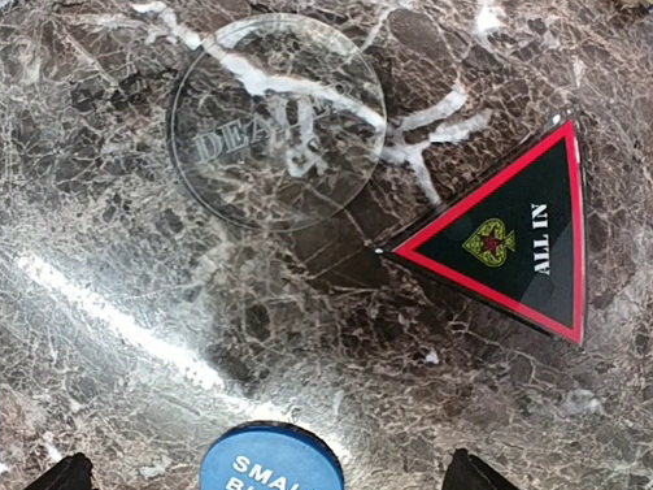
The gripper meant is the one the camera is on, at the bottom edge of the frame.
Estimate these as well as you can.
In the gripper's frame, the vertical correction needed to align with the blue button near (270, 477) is 3.4 centimeters down.
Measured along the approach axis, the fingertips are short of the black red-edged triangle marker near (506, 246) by 3.2 centimeters.
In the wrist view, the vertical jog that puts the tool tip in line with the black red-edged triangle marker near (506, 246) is 4.6 centimeters up.
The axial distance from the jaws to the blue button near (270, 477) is 2.8 centimeters.
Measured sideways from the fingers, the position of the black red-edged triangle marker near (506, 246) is 6.0 centimeters right.
